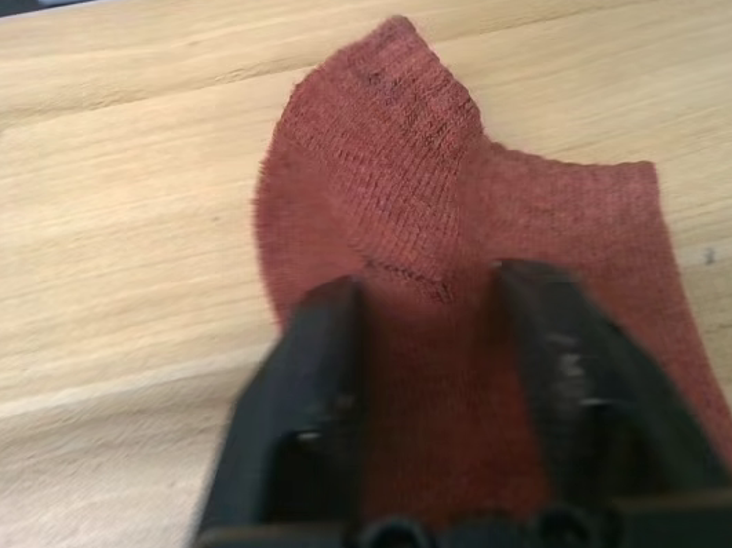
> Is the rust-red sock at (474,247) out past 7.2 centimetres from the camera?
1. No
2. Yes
2. Yes
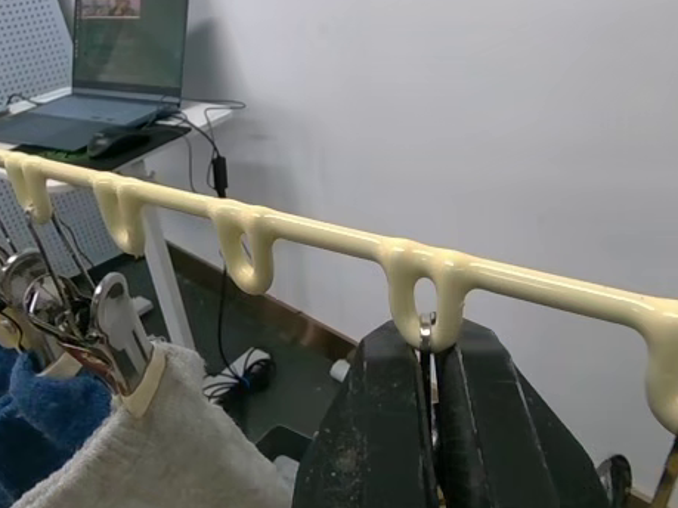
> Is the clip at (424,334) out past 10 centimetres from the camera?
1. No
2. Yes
1. No
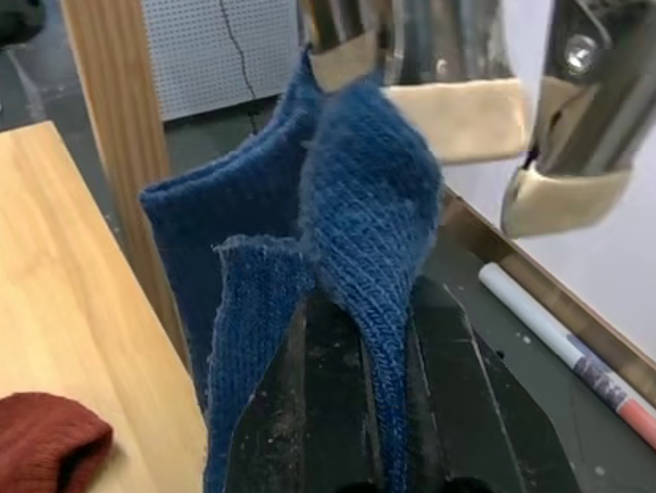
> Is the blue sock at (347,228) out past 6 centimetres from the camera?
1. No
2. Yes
2. Yes
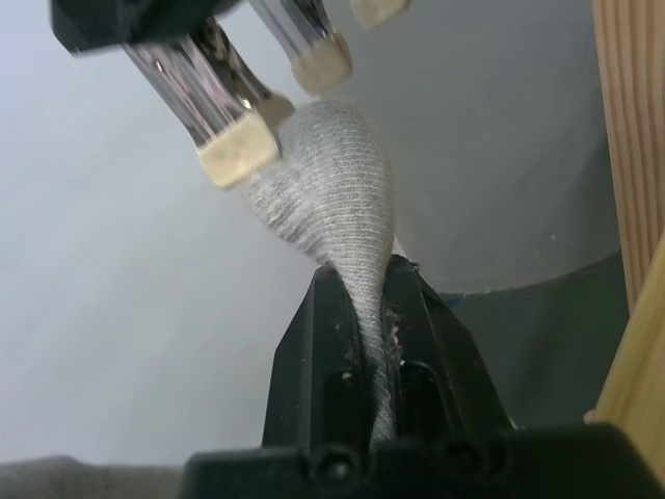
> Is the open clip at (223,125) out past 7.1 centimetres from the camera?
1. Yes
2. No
1. Yes
